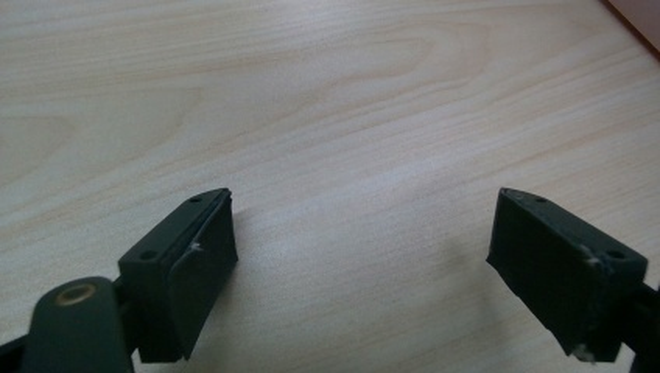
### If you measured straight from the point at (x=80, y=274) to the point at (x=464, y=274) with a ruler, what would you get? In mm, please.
116 millimetres

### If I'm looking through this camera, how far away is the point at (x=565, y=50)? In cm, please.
14.9 centimetres

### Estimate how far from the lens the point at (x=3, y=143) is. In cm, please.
10.8 centimetres

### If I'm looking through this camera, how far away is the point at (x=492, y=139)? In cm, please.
12.7 centimetres

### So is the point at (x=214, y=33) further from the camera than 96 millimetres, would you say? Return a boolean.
True

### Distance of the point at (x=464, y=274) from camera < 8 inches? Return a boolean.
True

